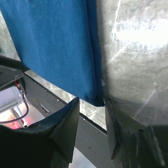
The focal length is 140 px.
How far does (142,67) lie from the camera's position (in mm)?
97

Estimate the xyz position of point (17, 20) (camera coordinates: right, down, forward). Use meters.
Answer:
(-0.104, -0.099, 0.224)

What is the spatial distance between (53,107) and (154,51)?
26.3 cm

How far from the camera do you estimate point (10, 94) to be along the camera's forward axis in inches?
31.31

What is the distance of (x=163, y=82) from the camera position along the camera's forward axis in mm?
89

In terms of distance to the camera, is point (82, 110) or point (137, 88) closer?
point (137, 88)

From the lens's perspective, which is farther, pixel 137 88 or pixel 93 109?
pixel 93 109

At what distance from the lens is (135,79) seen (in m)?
0.106

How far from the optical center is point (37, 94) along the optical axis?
363 mm

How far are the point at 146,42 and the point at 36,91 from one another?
32.7 cm

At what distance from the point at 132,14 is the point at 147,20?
0.44 inches

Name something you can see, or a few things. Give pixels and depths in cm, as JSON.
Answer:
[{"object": "shirt", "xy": [52, 45], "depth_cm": 17.1}]

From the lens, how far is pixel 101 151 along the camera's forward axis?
8.49 inches

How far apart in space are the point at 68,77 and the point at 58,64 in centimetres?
2.3

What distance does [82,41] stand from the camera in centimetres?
12.3

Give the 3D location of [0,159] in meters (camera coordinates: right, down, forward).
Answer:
(-0.022, 0.020, 0.039)

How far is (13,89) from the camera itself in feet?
2.345

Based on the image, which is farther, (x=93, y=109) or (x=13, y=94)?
(x=13, y=94)
